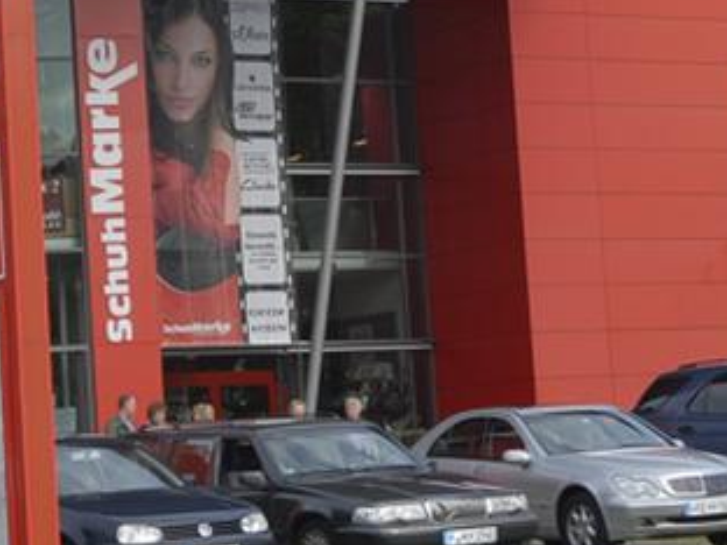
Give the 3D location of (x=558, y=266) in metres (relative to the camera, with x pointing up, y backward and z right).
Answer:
(0.10, -41.44, 3.19)

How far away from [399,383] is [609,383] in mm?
3745

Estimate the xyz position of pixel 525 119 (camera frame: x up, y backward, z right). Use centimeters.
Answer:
(254, -4156, 267)

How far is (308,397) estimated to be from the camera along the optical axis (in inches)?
1511

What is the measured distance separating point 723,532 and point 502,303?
1807 centimetres

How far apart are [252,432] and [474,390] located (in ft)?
65.5

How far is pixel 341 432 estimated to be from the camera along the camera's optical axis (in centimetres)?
2270

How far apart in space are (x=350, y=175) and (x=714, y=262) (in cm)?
633

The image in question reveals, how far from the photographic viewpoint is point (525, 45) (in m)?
41.7

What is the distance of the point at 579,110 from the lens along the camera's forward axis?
42.1 metres

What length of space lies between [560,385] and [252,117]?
671 centimetres

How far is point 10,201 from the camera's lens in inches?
627

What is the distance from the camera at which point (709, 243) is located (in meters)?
43.1

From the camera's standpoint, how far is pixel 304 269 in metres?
42.2

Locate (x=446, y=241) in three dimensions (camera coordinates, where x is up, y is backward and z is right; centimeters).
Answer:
(54, -4299, 141)

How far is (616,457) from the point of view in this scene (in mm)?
23562

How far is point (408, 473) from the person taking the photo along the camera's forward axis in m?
22.2

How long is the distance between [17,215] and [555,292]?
85.3ft
